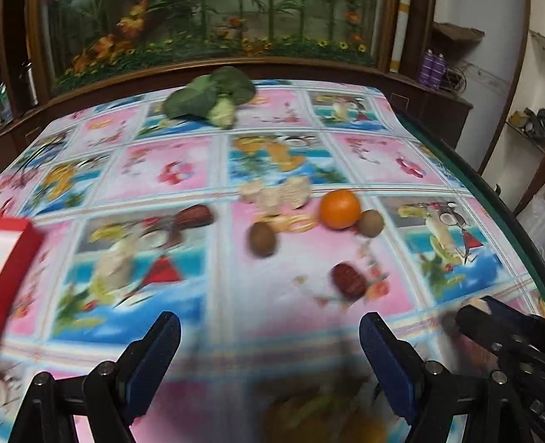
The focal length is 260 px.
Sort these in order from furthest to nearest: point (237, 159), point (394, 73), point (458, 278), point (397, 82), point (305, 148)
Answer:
point (394, 73)
point (397, 82)
point (305, 148)
point (237, 159)
point (458, 278)

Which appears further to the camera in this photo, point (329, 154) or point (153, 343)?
point (329, 154)

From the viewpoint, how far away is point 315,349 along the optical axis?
137 mm

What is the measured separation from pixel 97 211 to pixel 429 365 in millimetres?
279

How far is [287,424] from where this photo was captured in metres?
0.104

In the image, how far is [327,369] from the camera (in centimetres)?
12.7

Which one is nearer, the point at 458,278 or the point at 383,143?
the point at 458,278

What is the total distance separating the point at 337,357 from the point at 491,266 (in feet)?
0.641

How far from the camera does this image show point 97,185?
0.814 ft

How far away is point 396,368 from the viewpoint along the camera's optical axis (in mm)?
70

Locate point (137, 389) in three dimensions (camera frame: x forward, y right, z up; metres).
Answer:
(0.060, -0.043, -0.051)

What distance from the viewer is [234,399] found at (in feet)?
0.370

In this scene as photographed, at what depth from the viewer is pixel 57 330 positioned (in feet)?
0.409

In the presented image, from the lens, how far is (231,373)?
12.3 centimetres

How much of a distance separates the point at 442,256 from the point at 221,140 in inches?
11.25

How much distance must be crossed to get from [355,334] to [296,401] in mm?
56

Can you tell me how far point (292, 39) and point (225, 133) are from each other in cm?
106.2

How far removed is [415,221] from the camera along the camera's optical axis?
0.225 m

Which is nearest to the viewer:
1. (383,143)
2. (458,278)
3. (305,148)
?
(458,278)

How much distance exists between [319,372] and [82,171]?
0.355 meters

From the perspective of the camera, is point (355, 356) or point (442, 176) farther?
point (442, 176)

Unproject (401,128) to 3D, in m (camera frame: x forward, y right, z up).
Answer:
(0.414, 0.236, 0.176)

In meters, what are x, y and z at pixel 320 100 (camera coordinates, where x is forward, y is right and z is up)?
(0.431, 0.088, 0.223)
